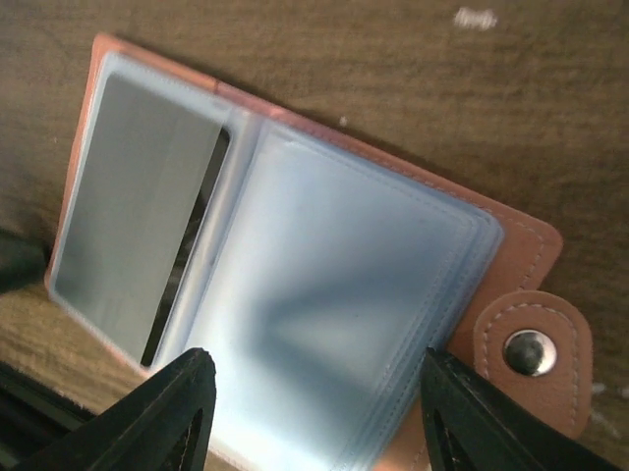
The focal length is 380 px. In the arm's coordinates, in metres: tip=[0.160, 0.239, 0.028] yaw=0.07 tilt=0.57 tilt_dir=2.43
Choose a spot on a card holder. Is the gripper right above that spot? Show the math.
Card holder: at (337, 260)
Going straight down, the gripper lands at: (330, 363)
Gap right in the image ≈ 0.002 m
Gap up in the image ≈ 0.027 m
Image right, in the arm's axes = (cos(yaw), sin(yaw)) = (cos(0.07), sin(0.07)) = (0.998, 0.070)
Image up, in the arm's axes = (-sin(yaw), cos(yaw)) = (-0.070, 0.998)
Move = gap right × image right + gap up × image up = 0.002 × (0.998, 0.070) + 0.027 × (-0.070, 0.998) = (0.000, 0.027) m
Goal = tip + move = (0.160, 0.239) + (0.000, 0.027) = (0.160, 0.266) m
Length of the move = √(0.000² + 0.027²) = 0.027 m
Lined up (within 0.02 m)? 0.027 ≥ 0.02, so no
